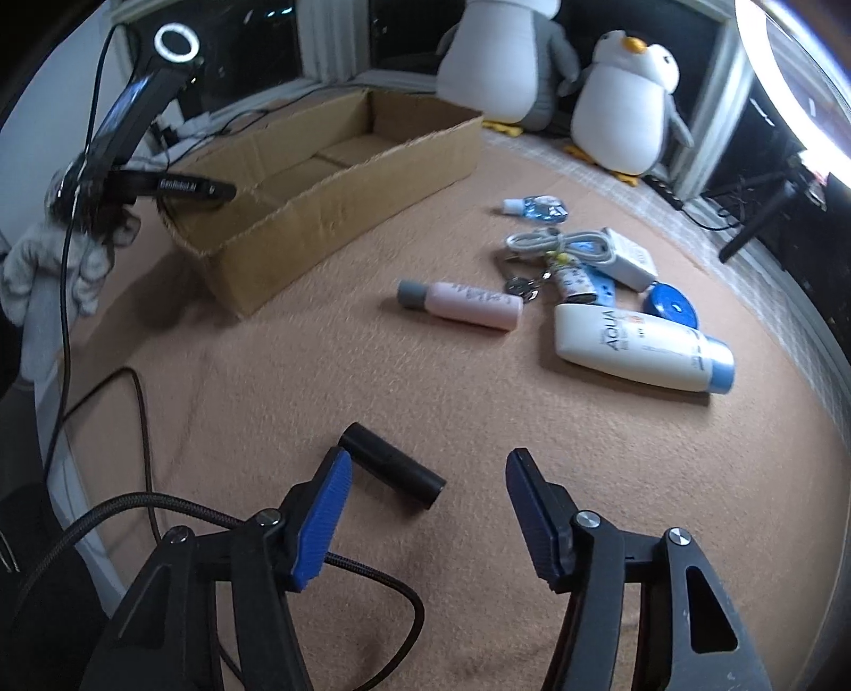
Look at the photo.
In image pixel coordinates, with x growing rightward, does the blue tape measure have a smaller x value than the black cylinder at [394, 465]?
no

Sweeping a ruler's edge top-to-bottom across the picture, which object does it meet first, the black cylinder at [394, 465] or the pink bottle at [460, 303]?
the pink bottle

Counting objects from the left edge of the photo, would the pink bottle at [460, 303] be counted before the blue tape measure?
yes

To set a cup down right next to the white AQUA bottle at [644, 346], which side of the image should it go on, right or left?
right

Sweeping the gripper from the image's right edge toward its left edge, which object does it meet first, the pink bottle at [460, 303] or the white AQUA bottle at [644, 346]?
the white AQUA bottle

